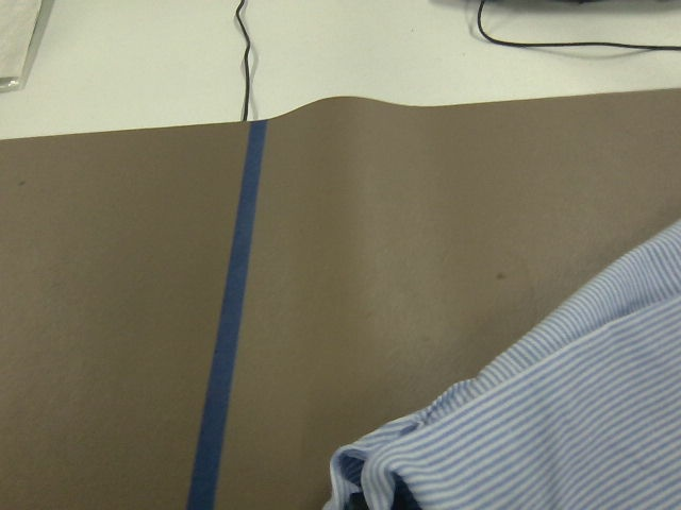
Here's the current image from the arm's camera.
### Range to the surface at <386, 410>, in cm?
Around 19 cm

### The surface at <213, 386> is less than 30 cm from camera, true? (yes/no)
Yes

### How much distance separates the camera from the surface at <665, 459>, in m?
Around 0.17 m

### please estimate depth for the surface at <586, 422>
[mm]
Around 180 mm

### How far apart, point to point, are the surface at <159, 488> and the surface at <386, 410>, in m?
Around 0.09 m

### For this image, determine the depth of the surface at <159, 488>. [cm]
Around 18 cm

